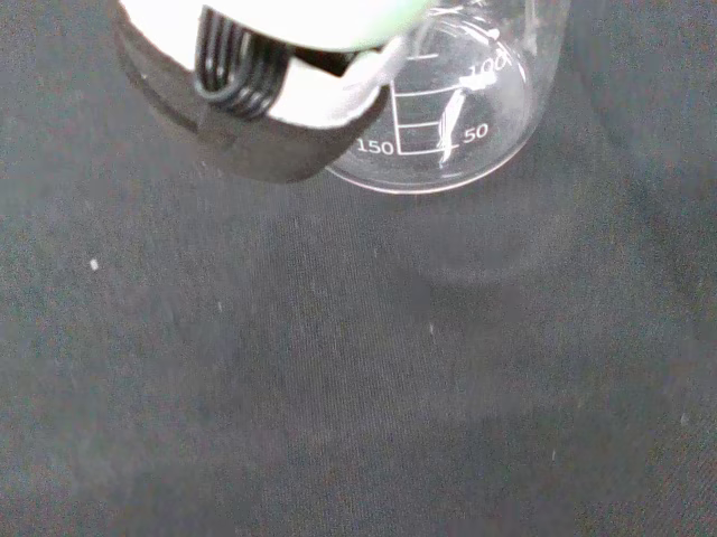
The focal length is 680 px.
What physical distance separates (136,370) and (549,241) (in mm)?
106

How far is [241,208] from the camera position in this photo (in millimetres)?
185

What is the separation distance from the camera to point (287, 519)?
143mm

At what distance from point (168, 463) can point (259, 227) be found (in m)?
0.064

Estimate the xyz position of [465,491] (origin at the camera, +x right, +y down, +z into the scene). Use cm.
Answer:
(2.2, 4.7, 14.4)

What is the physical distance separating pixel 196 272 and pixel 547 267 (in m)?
0.088

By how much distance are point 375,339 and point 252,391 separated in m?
0.031

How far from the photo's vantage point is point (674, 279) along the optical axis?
16.5 centimetres

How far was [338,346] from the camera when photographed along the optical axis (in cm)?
16.2

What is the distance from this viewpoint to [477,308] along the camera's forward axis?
165 mm

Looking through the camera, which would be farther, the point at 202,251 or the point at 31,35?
the point at 31,35

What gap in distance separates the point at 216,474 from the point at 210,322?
37 millimetres

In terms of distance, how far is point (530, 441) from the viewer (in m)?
0.148

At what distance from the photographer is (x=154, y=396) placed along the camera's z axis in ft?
0.523

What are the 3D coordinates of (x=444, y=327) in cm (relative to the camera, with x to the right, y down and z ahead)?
(2.0, 1.4, 16.3)

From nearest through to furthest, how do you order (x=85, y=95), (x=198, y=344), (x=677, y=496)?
(x=677, y=496) < (x=198, y=344) < (x=85, y=95)

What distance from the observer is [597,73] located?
20.2 cm

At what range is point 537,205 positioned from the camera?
0.179 m

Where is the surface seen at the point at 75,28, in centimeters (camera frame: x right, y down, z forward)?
(-9.5, -8.1, 23.0)

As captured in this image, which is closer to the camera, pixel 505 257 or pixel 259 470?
pixel 259 470

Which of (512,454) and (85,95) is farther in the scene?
(85,95)

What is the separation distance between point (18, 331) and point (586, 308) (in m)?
0.138

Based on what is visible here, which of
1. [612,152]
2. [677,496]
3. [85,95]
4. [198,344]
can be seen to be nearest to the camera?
[677,496]
